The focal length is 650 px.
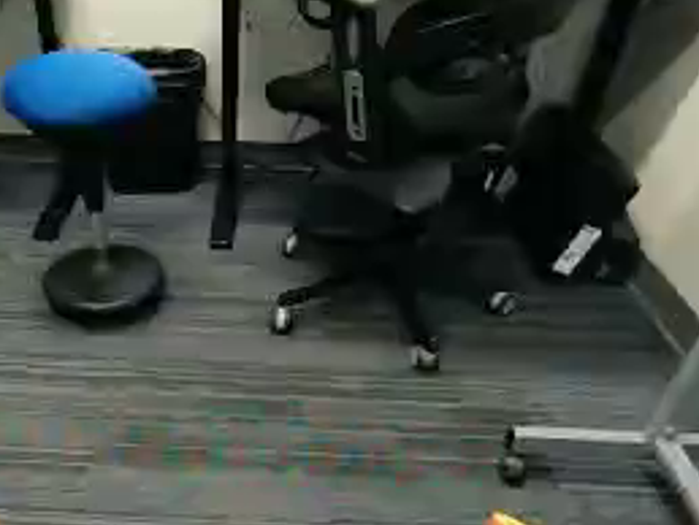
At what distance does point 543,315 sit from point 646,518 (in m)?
0.683

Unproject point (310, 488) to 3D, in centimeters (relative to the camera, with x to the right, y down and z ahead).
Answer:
(-7.4, 44.2, 123.3)

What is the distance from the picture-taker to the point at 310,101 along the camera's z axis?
5.107 feet

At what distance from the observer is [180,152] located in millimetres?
2248

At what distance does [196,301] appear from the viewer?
172.9 centimetres

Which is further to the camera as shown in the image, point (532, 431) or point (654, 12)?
point (654, 12)

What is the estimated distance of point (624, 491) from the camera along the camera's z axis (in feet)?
4.429

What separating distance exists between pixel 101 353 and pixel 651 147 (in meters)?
1.609

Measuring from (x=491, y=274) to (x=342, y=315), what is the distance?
0.511 meters

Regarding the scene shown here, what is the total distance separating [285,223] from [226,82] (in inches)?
18.33

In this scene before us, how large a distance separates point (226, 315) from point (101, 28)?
3.768 feet

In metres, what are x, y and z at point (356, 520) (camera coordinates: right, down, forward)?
(0.016, 0.484, 1.182)

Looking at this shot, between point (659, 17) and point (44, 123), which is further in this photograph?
point (659, 17)

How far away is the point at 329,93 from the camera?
152.9 centimetres

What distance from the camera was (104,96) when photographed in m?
1.325

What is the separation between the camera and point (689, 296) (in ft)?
5.912

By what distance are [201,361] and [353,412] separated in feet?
1.266

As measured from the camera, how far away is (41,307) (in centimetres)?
161.5

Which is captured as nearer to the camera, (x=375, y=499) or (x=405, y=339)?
(x=375, y=499)

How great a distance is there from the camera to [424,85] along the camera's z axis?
4.623ft

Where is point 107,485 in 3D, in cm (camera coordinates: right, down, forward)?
(-46.8, 42.9, 115.5)
